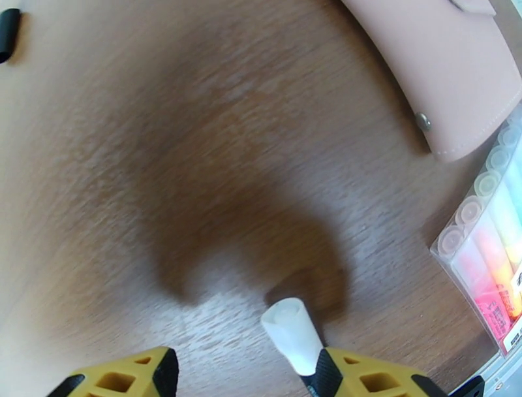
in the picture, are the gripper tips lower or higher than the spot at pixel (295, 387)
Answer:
Higher
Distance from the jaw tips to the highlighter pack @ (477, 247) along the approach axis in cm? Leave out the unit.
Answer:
1.1
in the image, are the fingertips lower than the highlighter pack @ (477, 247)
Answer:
Yep
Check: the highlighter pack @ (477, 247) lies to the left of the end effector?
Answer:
Nope
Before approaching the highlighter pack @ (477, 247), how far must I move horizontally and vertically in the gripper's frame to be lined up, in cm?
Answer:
9.0 right / 3.6 up
